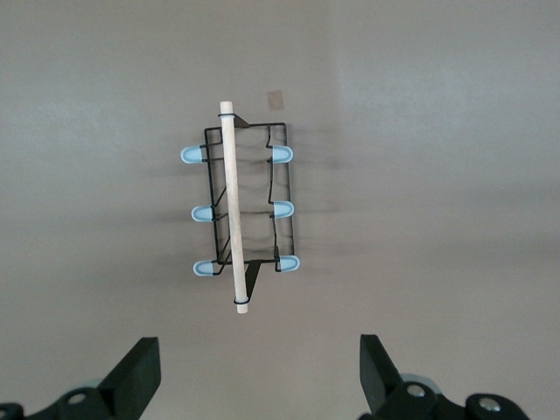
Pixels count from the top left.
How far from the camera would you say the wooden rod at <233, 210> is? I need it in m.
0.373

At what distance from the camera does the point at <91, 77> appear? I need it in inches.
21.0

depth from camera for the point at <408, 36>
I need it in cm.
51.4

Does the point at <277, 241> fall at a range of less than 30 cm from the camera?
nope

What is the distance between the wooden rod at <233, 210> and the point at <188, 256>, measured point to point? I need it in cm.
24.9

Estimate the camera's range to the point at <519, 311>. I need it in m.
0.587

